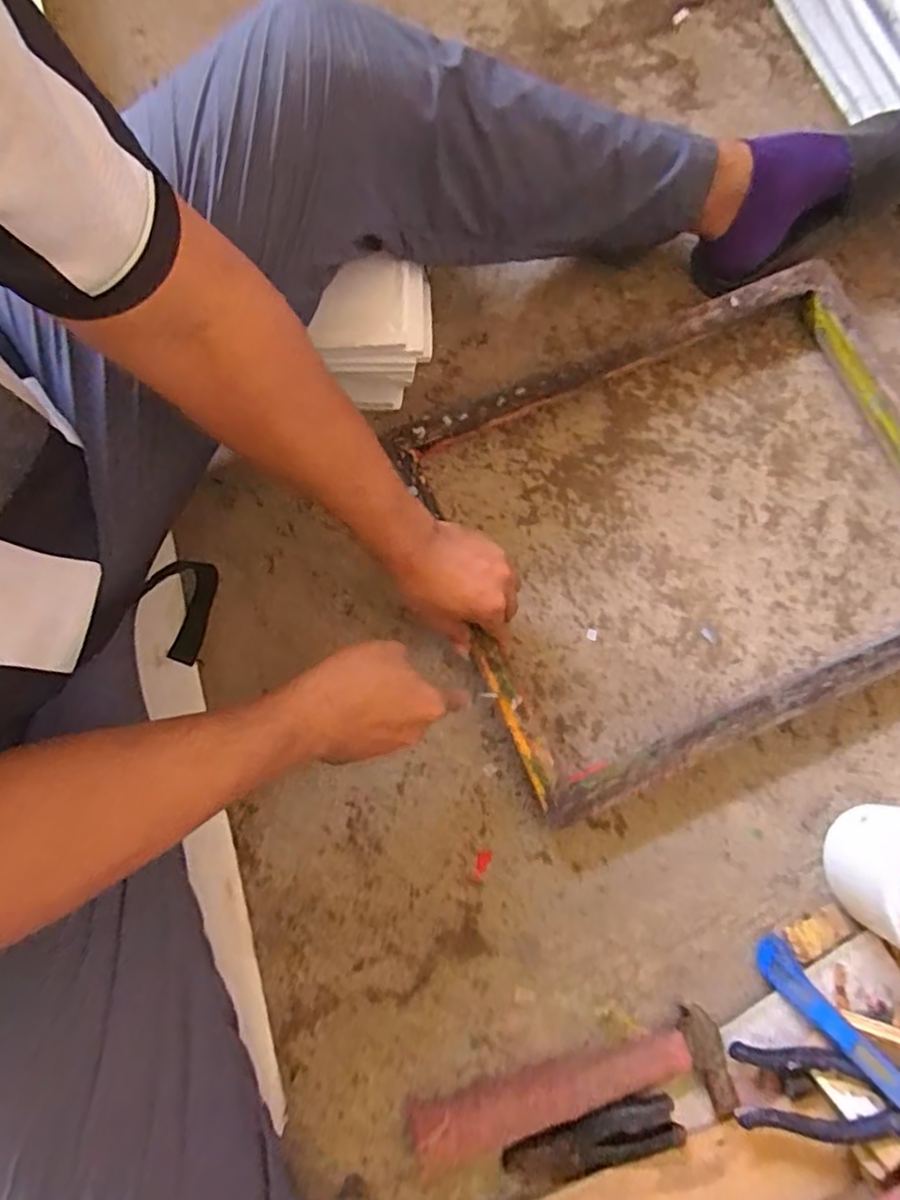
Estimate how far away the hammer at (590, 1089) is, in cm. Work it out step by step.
Opposite edges: (408, 1136), (726, 1054)
Actual span across the view ≈ 27.1 cm
Span in the image = √((726 - 408)² + (1136 - 1054)²) = 328 px
Focal length ≈ 650 px
Distance from the camera = focal length × actual span / span in the image = 650 × 27.1 / 328 = 53.7 cm
